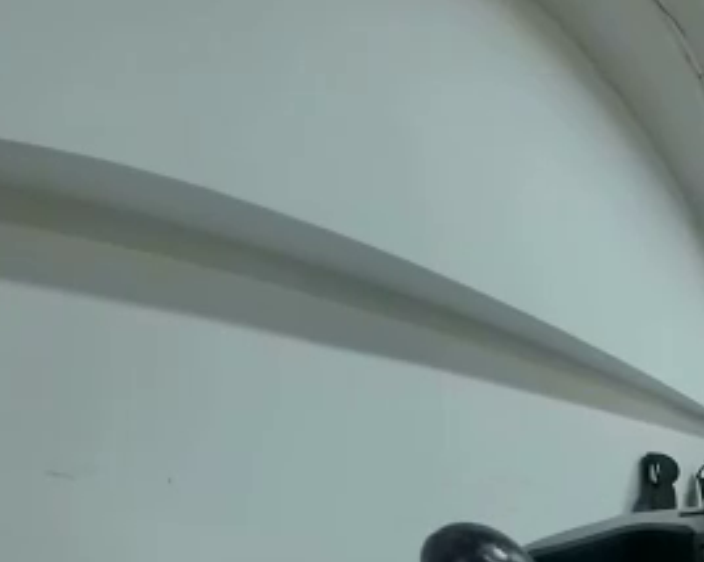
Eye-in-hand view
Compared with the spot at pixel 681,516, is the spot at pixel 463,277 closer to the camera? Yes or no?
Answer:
No.
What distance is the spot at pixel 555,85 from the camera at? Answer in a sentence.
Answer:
I'd say 153 cm.
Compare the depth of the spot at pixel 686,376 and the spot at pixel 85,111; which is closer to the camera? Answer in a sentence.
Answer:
The spot at pixel 85,111 is closer.
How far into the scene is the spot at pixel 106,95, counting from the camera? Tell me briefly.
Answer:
59 cm from the camera.
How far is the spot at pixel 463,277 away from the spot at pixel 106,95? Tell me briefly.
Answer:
Close to 75 cm.
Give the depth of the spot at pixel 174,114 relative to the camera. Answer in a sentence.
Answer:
It's roughly 64 cm from the lens.
